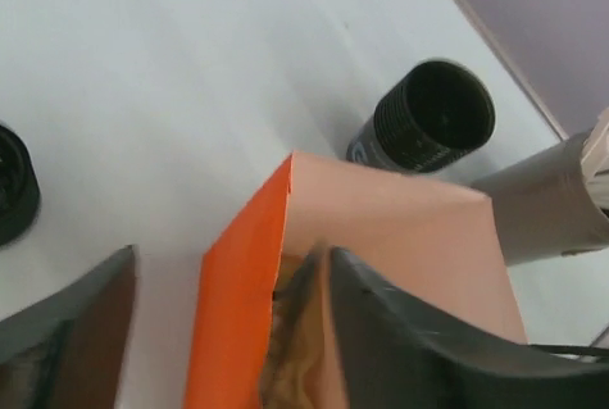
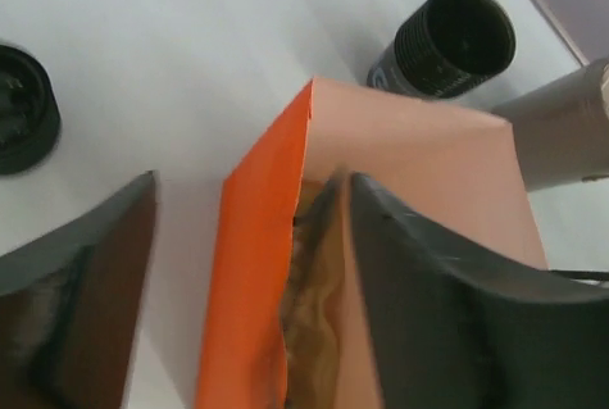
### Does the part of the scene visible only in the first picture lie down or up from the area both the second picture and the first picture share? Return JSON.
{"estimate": "up"}

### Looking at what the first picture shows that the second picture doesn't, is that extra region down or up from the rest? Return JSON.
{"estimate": "up"}

